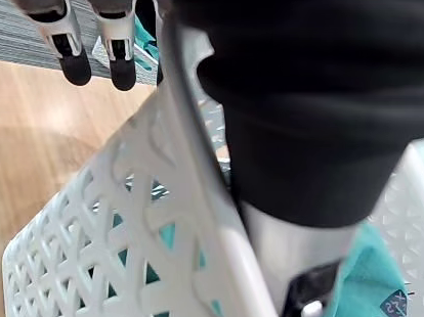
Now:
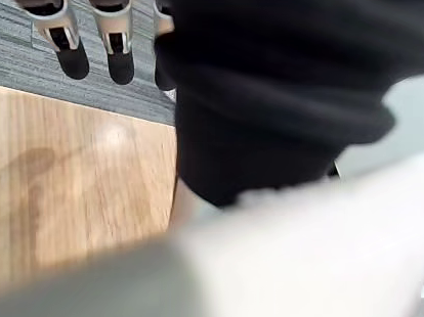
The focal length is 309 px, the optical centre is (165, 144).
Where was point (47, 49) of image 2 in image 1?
out of view
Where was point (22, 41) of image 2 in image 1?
out of view
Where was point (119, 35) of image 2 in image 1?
on the gripper
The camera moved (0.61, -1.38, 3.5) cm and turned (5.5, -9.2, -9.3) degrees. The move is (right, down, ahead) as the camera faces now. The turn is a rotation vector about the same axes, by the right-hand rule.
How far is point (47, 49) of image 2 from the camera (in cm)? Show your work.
Same point in image 1: out of view, so can't triangulate
Depth ≈ 73.3 cm
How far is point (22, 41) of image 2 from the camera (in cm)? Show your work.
Same point in image 1: out of view, so can't triangulate
Depth ≈ 69.8 cm
